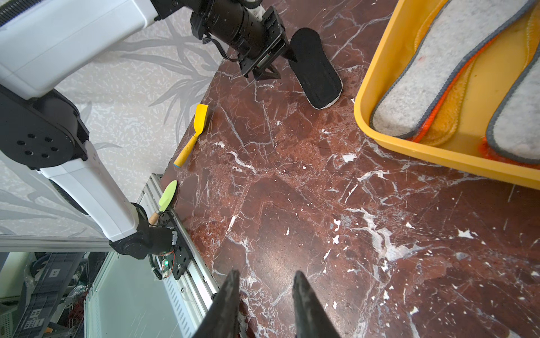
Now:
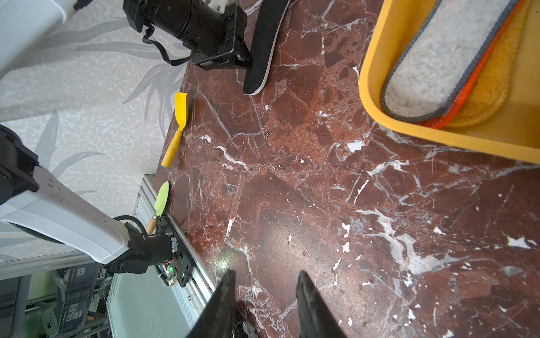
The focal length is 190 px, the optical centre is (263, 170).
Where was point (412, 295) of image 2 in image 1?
[387, 278]
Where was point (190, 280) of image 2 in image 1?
[185, 273]
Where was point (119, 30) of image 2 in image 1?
[159, 47]
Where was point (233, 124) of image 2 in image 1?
[247, 134]
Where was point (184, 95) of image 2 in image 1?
[205, 106]
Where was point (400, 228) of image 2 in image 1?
[380, 223]
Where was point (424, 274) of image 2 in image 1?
[397, 260]
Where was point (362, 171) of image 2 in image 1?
[353, 177]
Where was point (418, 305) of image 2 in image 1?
[391, 287]
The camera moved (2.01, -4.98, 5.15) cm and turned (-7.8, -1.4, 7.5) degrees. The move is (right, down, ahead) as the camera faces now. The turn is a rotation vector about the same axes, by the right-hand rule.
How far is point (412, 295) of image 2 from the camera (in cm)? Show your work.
Match in image 1: (387, 278)
Lens distortion: small, but non-square pixels can throw off triangulation
Depth ≈ 20.0 cm
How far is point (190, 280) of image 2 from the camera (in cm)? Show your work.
Match in image 1: (185, 273)
Lens distortion: small, but non-square pixels can throw off triangulation
Depth ≈ 44.8 cm
